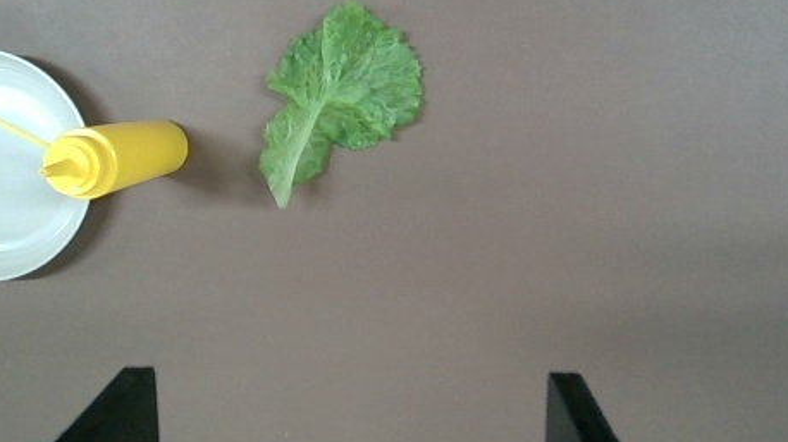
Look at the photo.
1. To spot the yellow squeeze bottle @ (93, 160) near the beginning of an edge-to-edge sweep of the photo, should the sweep begin at the left or right edge? Answer in JSON.
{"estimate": "left"}
2. Suppose the photo is turned upside down. Does the yellow squeeze bottle @ (93, 160) end up nearer the top than the leaf? Answer in JSON.
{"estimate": "yes"}
3. Between the leaf and the yellow squeeze bottle @ (93, 160), which has the smaller pixel column number, counting from the image's left edge: the yellow squeeze bottle @ (93, 160) or the leaf? Answer in JSON.
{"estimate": "the yellow squeeze bottle"}
4. Rotating the picture 90 degrees counterclockwise, which would sit farther right, the yellow squeeze bottle @ (93, 160) or the leaf? Answer in JSON.
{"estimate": "the yellow squeeze bottle"}
